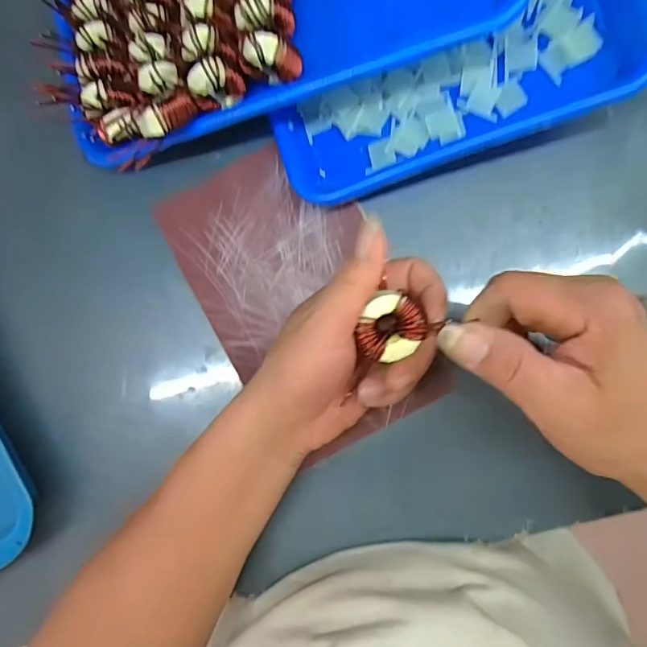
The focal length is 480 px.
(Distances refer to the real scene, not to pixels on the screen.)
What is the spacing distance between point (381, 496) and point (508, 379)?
18.4 centimetres

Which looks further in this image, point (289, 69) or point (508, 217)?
point (508, 217)

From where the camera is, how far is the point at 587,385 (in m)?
0.21

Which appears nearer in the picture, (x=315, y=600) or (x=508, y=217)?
(x=315, y=600)

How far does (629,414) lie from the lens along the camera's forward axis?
0.21 metres

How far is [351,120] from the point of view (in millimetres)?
359

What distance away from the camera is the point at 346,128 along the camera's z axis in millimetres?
361

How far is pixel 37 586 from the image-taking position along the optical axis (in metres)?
0.45

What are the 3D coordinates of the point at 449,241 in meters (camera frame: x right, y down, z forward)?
(0.095, -0.062, 0.362)

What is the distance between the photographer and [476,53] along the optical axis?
0.34 metres

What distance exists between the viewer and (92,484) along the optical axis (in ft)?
1.64

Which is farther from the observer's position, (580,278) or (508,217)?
(508,217)

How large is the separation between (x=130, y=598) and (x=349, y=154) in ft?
1.09

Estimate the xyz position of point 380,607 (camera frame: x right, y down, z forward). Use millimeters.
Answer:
(35, 173, 295)

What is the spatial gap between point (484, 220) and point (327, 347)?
0.18 m

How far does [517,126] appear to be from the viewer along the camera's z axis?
318 mm

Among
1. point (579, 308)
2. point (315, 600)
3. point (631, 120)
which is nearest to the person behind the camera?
point (579, 308)

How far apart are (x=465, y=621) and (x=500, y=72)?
0.35 metres

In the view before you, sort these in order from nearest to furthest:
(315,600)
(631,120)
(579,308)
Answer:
1. (579,308)
2. (315,600)
3. (631,120)

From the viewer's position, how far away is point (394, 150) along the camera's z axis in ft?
1.16

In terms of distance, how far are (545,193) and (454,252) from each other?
77mm

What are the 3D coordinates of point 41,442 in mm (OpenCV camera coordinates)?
(-271, 114, 464)

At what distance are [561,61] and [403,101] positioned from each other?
4.19 inches
